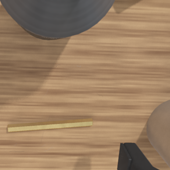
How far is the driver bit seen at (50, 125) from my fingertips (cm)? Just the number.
5.4
